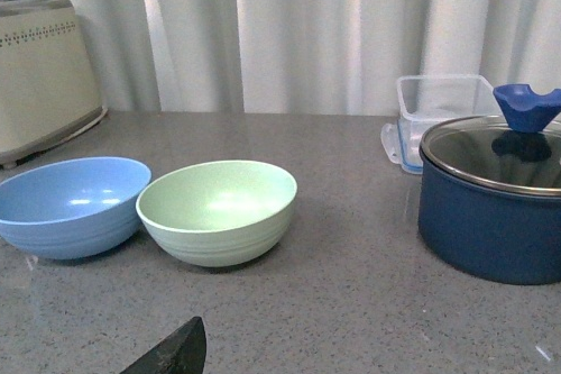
Cutting the print down the middle and keeping only the right piece, would you still have most of the blue bowl @ (69, 209)? -> no
If the blue bowl @ (69, 209) swapped spots with whatever lies at the centre of the frame, would the centre item head right or left? -> left
